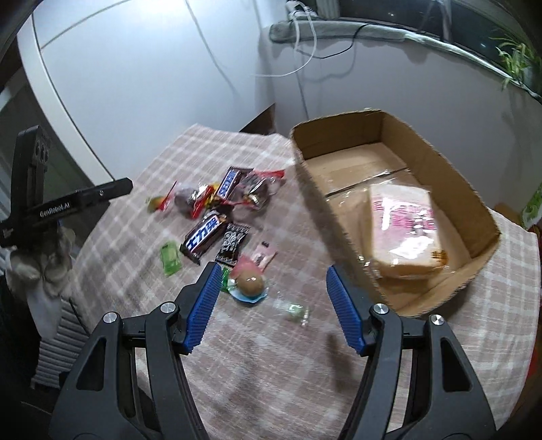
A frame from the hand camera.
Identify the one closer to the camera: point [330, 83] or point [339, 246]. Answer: Point [339, 246].
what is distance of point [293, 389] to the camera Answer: 13.9 centimeters.
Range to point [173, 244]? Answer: 25.4 centimeters.
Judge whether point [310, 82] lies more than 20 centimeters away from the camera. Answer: Yes.
